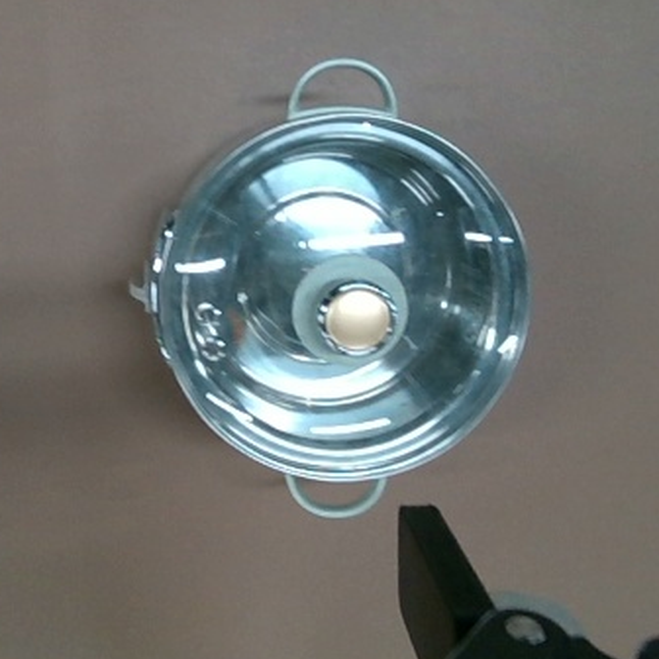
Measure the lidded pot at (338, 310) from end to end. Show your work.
Actual size ≈ 24.8 cm
Endpoints: (210, 426), (474, 163)
Size in pixels = √((474 - 210)² + (426 - 163)²) = 373 px
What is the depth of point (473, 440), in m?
0.644
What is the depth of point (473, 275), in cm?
54.1
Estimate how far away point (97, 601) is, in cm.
65.8
